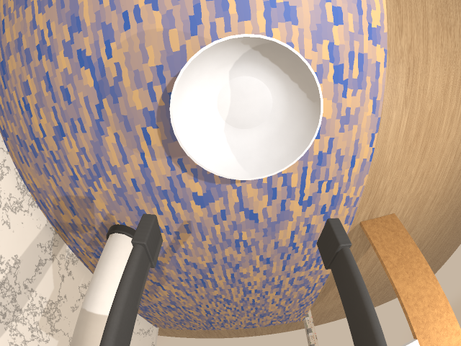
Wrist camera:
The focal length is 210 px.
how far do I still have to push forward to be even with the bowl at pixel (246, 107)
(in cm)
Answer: 20.4 centimetres
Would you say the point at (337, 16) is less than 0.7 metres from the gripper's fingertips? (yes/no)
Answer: yes
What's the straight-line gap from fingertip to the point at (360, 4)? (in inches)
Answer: 13.0 inches
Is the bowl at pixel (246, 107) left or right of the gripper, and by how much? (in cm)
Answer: 1.5 centimetres right
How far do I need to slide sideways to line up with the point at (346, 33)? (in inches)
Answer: 6.0 inches right
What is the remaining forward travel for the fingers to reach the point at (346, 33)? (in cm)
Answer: 20.9 centimetres
